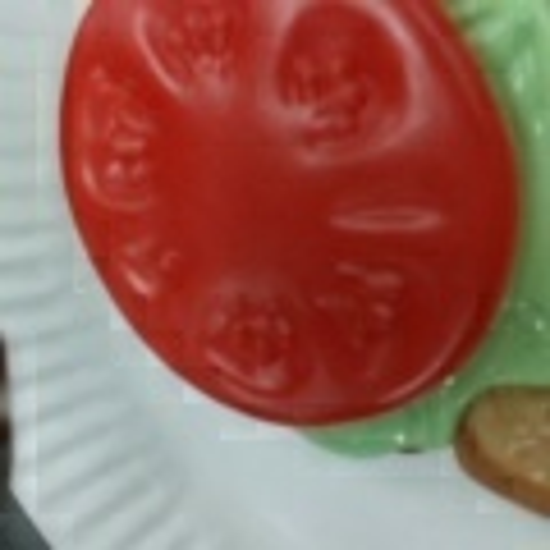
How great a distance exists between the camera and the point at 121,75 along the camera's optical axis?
10.0 cm

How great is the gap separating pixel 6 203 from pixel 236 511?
7.9 cm

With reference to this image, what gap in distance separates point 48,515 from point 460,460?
0.096 meters

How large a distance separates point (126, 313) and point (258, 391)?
25 mm

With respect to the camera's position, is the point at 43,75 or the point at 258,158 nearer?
the point at 258,158

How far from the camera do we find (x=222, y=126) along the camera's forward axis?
9.4cm

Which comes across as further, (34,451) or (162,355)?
(34,451)

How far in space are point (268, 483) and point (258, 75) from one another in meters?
0.087

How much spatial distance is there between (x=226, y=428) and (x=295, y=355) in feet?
0.172

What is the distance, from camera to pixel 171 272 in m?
0.104

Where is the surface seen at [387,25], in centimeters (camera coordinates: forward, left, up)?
(8.2, -1.0, 3.2)

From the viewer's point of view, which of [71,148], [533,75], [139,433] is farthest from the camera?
[139,433]

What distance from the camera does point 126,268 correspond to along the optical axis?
10.7 centimetres

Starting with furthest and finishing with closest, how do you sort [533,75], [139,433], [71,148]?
[139,433] → [71,148] → [533,75]

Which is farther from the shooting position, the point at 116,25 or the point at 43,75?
the point at 43,75

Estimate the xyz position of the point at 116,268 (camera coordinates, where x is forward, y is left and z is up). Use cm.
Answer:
(10.7, 2.8, 0.4)

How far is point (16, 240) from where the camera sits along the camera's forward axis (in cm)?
14.1

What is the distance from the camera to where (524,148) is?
0.081 meters

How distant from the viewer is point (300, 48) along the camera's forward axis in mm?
88

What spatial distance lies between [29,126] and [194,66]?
5.2 cm

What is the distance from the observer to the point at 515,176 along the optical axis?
3.23 inches

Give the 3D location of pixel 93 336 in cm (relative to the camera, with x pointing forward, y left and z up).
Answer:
(14.8, 4.3, -0.9)

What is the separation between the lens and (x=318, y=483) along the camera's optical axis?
13.9 cm
